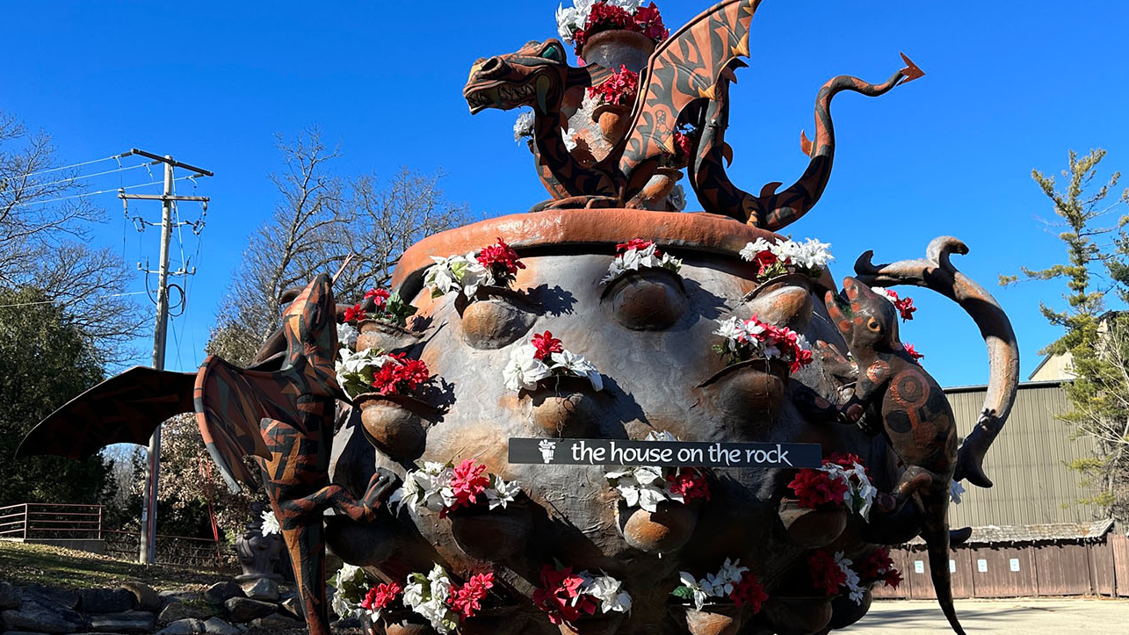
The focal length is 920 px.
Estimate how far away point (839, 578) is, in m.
4.156
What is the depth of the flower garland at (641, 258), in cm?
392.0
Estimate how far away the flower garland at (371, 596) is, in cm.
458.2
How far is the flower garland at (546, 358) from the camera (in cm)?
363.3
